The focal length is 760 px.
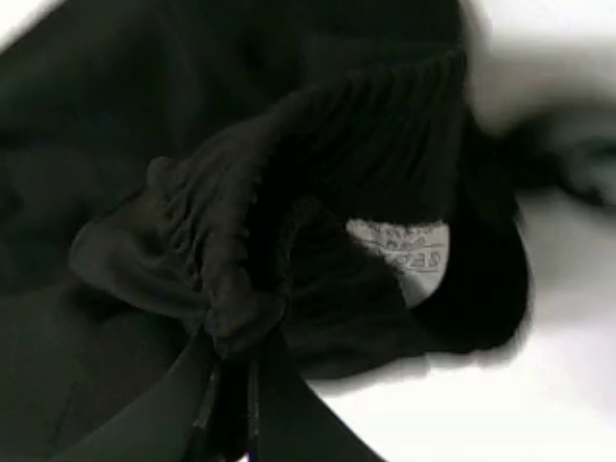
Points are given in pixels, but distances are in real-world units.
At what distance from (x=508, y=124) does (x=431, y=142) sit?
0.061 m

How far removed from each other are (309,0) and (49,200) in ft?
0.635

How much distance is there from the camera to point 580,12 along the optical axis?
229mm

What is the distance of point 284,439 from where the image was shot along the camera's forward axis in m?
0.084

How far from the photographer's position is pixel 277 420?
0.296 feet

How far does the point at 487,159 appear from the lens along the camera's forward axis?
0.834 ft

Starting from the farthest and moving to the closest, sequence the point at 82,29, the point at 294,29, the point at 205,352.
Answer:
the point at 82,29
the point at 294,29
the point at 205,352

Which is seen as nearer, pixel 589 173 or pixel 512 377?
pixel 589 173

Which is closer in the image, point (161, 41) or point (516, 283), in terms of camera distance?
point (516, 283)

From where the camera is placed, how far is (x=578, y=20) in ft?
0.756

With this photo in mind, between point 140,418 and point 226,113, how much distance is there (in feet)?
0.711

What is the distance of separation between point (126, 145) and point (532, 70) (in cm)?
18.5

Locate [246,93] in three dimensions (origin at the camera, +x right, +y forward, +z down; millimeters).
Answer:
(-24, 290, -52)

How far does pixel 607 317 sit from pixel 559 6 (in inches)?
4.15

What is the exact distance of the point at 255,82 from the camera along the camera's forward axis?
288mm

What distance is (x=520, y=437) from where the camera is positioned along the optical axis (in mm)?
299

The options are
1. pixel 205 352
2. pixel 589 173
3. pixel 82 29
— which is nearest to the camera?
pixel 205 352

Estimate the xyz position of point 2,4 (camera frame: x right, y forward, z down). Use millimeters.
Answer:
(-154, 375, -114)

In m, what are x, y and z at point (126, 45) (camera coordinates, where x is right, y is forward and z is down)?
(-0.076, 0.312, -0.077)

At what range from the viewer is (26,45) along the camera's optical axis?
0.365 meters

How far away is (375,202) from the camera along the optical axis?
19.7 cm

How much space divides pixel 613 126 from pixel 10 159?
30.0 centimetres
